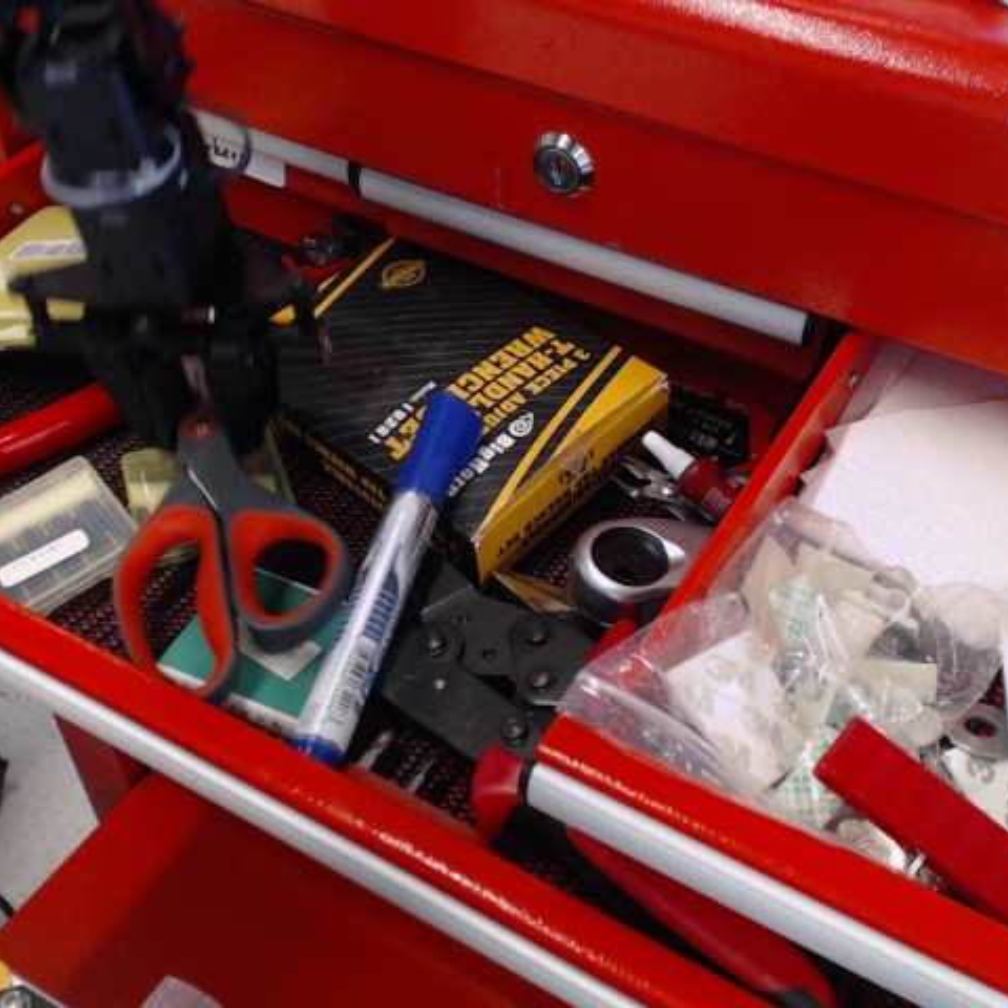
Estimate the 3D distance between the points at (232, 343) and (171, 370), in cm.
5.3
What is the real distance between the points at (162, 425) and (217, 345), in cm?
5.3
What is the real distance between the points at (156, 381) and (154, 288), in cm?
5.3
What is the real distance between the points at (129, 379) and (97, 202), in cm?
7.5
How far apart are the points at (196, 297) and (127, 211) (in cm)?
4.2
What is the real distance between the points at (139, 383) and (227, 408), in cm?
3.2
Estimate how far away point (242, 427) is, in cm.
43.0
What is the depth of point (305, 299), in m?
0.395
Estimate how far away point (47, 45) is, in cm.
35.3
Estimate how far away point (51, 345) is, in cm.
42.8
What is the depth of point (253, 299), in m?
0.397
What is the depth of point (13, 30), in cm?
35.5
